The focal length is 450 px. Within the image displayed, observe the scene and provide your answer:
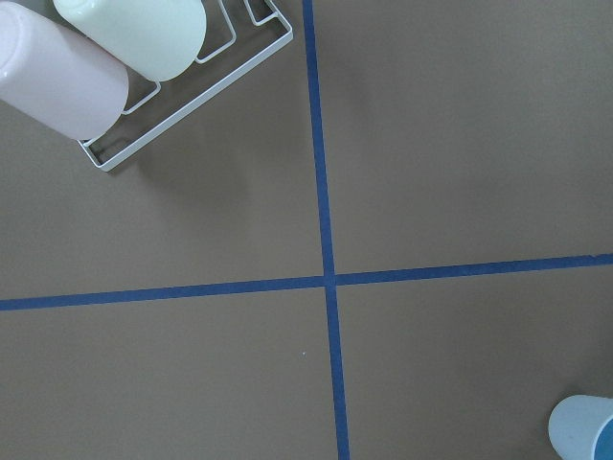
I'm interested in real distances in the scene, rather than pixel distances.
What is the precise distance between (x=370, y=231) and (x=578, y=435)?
224 mm

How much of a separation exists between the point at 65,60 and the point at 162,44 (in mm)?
65

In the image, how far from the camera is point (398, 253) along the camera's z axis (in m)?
0.404

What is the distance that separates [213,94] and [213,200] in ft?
0.341

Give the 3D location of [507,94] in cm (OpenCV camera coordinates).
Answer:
(18.7, -12.9, 41.7)

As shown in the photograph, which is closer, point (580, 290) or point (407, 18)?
point (580, 290)

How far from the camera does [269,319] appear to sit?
40.3 cm

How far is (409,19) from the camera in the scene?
0.431 metres

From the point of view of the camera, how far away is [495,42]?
424 millimetres

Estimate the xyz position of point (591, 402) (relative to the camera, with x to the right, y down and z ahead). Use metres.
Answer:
(0.223, 0.134, 0.348)

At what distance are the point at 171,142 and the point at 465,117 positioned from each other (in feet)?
0.914

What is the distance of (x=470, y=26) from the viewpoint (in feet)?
1.402

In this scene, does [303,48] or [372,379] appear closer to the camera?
[372,379]

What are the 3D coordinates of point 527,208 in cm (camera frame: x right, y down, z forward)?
(19.9, -2.2, 40.3)

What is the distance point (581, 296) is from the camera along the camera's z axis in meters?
0.391

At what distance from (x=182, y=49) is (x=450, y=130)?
24.5 cm

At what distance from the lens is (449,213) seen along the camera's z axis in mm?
406

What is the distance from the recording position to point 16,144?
43.8 cm

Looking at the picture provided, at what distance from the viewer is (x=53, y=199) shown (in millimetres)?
428

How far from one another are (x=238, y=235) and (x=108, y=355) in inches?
6.32

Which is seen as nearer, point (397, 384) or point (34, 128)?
point (397, 384)
